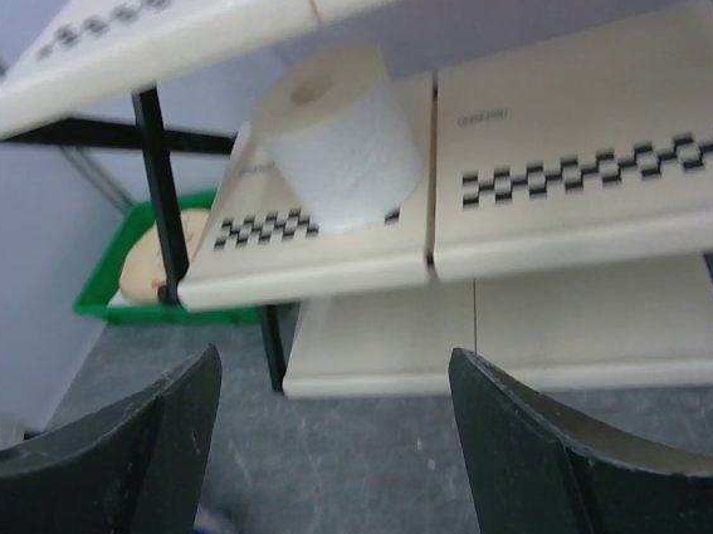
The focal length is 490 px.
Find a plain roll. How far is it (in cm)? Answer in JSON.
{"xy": [331, 123], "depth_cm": 34.2}
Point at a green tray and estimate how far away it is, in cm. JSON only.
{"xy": [98, 290], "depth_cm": 82.9}
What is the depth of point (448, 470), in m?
0.493
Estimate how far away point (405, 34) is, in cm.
55.1
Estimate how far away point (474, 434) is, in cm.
12.3
